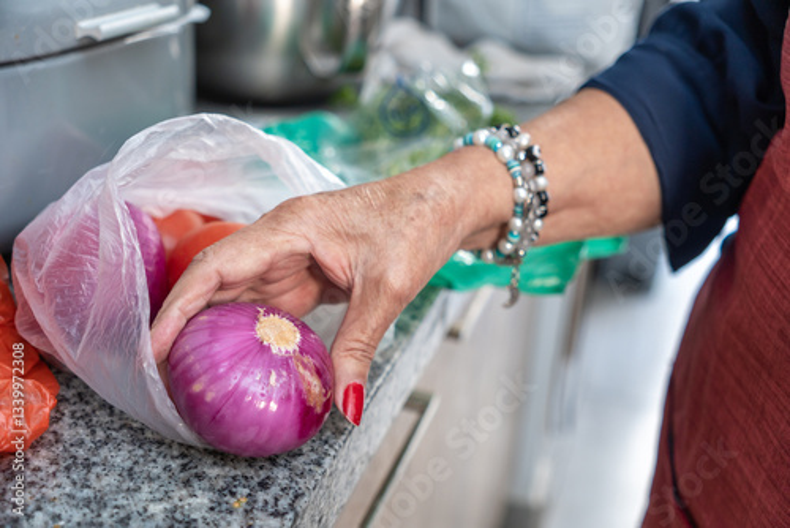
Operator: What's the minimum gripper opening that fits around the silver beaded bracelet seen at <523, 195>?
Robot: 6.3 cm
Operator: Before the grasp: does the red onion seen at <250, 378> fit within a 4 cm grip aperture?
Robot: No
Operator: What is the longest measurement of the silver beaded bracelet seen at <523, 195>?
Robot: 10.8 cm
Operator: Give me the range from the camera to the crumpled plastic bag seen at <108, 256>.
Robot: 57.6 cm
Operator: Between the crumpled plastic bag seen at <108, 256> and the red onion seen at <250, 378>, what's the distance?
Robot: 9.8 cm
